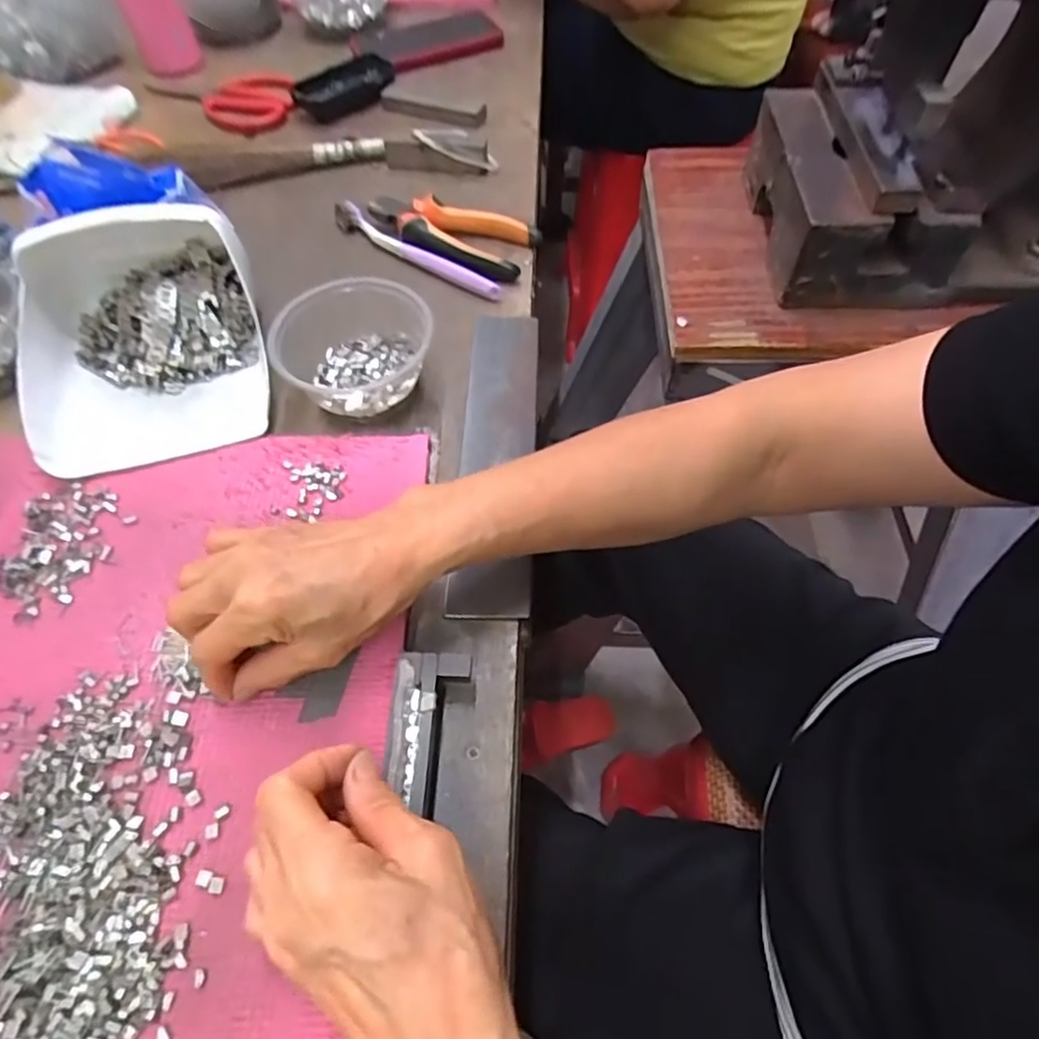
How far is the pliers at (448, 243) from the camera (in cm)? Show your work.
Edges: (366, 209), (519, 267)
Actual span across the line of sight ≈ 13.9 cm
Span in the image = √((519 - 366)² + (267 - 209)²) = 164 px
Focal length ≈ 640 px
Depth = focal length · actual span / span in the image = 640 · 13.9 / 164 = 54.2 cm
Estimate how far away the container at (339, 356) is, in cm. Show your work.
Edges: (266, 343), (431, 343)
Actual span across the line of sight ≈ 11.5 cm
Span in the image = 431 - 266 = 165 px
Depth = focal length · actual span / span in the image = 640 · 11.5 / 165 = 44.6 cm
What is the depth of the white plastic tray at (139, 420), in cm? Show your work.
Edges: (139, 204), (139, 466)
Actual span across the line of sight ≈ 18.0 cm
Span in the image = 466 - 204 = 262 px
Depth = focal length · actual span / span in the image = 640 · 18.0 / 262 = 44.0 cm
